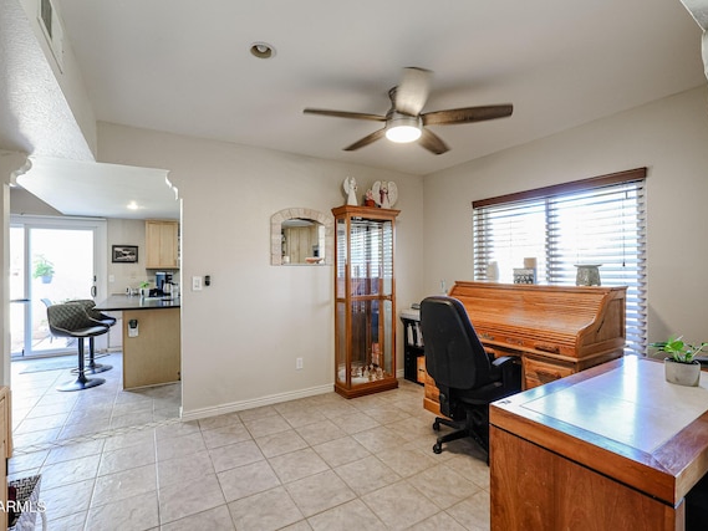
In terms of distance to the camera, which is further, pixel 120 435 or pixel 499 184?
pixel 499 184

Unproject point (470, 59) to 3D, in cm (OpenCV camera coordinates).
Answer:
(65, -114, 197)

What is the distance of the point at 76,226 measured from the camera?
18.5 feet

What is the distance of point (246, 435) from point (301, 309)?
4.16 feet

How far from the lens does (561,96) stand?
2.40 meters

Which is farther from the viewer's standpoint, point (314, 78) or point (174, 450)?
point (174, 450)

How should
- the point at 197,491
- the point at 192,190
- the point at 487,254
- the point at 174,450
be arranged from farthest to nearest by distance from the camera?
the point at 487,254 → the point at 192,190 → the point at 174,450 → the point at 197,491

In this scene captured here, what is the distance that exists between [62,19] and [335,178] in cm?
249

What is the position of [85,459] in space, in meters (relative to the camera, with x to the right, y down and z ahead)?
(-1.84, 1.33, 2.45)

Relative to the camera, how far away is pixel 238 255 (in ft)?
10.8

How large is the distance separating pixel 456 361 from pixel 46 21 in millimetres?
2610

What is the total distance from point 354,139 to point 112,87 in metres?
1.80

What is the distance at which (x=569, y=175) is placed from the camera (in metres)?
2.94

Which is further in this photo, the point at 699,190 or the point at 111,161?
the point at 111,161

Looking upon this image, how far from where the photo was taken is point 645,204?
2525mm

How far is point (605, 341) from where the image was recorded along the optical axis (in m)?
2.33

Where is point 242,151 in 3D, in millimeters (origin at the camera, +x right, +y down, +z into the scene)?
(-1039, -1063, 3312)

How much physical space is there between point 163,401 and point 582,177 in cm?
430

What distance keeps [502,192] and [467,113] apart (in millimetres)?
1585

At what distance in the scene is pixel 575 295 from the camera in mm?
2464

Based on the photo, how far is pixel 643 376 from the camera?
62.3 inches

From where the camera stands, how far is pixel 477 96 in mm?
2395

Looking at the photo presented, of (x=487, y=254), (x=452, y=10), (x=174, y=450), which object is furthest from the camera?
(x=487, y=254)
